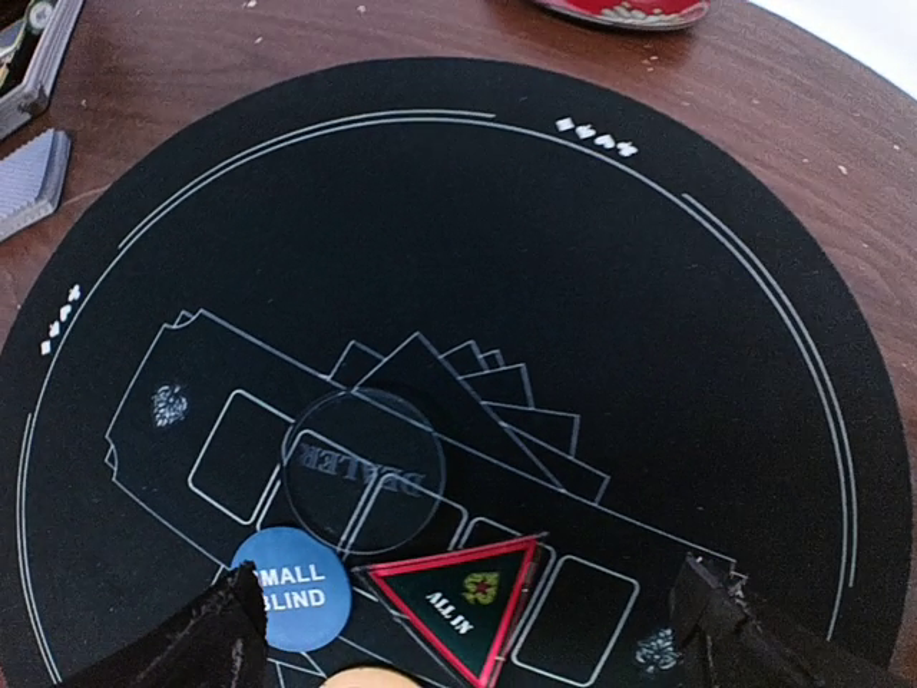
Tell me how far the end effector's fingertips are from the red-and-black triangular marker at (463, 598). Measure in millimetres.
71
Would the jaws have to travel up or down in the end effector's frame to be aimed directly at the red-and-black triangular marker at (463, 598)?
down
